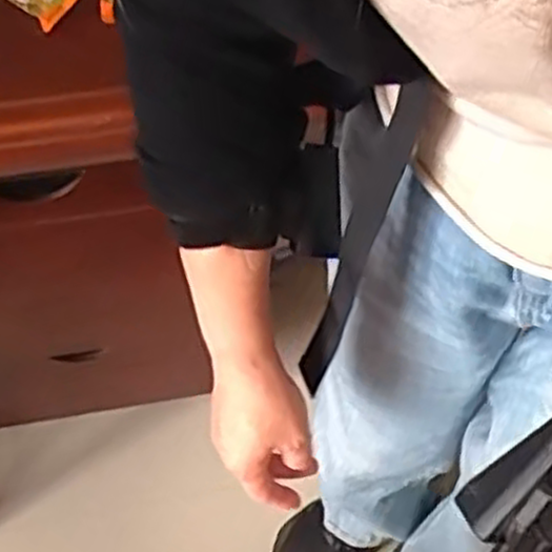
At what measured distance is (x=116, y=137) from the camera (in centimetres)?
63.4

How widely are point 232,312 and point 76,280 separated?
1.631ft

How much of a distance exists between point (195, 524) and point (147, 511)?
0.08 metres

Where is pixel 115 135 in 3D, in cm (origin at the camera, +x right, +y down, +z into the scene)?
(-12.5, -10.9, 63.2)

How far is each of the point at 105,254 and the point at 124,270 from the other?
43 millimetres

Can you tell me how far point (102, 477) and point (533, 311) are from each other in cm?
94.9

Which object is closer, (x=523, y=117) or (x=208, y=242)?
(x=523, y=117)

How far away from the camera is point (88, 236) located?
0.91 m

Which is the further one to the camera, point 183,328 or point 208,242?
point 183,328

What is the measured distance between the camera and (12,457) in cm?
132.0

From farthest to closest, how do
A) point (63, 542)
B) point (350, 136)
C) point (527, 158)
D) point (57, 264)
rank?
point (63, 542) > point (57, 264) > point (350, 136) > point (527, 158)

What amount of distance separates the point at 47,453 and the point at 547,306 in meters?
1.00

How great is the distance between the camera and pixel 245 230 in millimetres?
474

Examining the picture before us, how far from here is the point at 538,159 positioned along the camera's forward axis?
419 millimetres

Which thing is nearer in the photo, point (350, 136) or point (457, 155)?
point (457, 155)

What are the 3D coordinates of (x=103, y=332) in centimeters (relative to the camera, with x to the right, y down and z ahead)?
(-22.6, 7.4, 107.0)

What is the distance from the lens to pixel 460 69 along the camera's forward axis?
12.74 inches

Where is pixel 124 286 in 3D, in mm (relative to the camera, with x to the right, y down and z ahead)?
(-185, 13, 999)

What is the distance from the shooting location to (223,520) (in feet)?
4.50

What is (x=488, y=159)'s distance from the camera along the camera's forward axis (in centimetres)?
44.1

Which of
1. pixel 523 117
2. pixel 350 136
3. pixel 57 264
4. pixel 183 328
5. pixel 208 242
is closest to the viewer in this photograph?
pixel 523 117

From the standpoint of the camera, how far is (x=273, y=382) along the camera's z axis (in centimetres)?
52.8

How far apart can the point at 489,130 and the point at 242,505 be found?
3.538 feet
